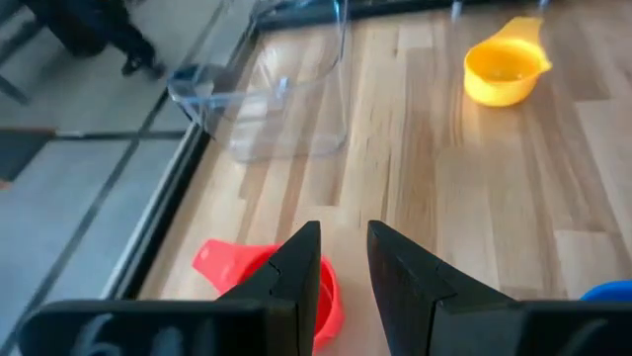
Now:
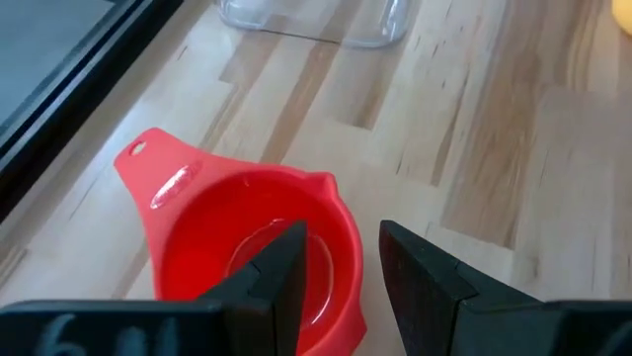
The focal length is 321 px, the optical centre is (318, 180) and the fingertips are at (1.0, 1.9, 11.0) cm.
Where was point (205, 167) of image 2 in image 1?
[244, 254]
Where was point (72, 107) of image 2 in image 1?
[154, 238]
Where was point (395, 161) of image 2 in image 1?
[356, 222]
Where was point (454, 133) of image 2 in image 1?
[389, 194]
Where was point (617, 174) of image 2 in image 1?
[490, 196]
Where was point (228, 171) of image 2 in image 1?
[257, 253]
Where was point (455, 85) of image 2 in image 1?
[384, 163]
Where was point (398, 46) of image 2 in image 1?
[344, 147]
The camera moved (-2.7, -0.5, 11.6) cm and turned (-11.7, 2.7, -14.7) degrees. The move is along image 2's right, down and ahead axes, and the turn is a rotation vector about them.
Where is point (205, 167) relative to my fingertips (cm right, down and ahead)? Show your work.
In image 1: (244, 254)
Lens distortion: small
Corrected for the turn = (244, 254) rotated by (11.7, -2.7, 14.7) degrees = (222, 166)
Shift in x = 222 − 205 = 17 px
Pixels from centre = 222 − 318 = -96 px
Depth = (focal length × move right − pixels from centre × move ahead) / shift = (321 × (-2.7) − (-96) × 11.6) / 17 = (-866.7 − (-1113.6)) / 17 = 246.9 / 17 = 14.5 cm
Right of the camera = (x − centre x) × depth / focal length = (205 − 318) × 14.5 / 321 = -5.1 cm
Down from the camera = (y − centre y) × depth / focal length = (167 − 180) × 14.5 / 321 = -0.6 cm
From the fingertips = (right, down, depth) − fingertips = (-5.1, -0.6, 14.5) − (1.0, 1.9, 11.0) = (-6.1, -2.5, 3.5) cm
Between the fingers? no
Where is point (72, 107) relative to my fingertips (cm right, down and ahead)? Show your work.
In image 1: (154, 238)
Lens distortion: small
Corrected for the turn = (154, 238) rotated by (11.7, -2.7, 14.7) degrees = (134, 127)
Shift in x = 134 − 72 = 62 px
Pixels from centre = 134 − 318 = -184 px
Depth = (focal length × move right − pixels from centre × move ahead) / shift = (321 × (-2.7) − (-184) × 11.6) / 62 = (-866.7 − (-2134.4)) / 62 = 1267.7 / 62 = 20.4 cm
Right of the camera ≈ -15.9 cm
Down from the camera ≈ -4.7 cm
From the fingertips = (right, down, depth) − fingertips = (-15.9, -4.7, 20.4) − (1.0, 1.9, 11.0) = (-16.9, -6.6, 9.4) cm
Between the fingers? no
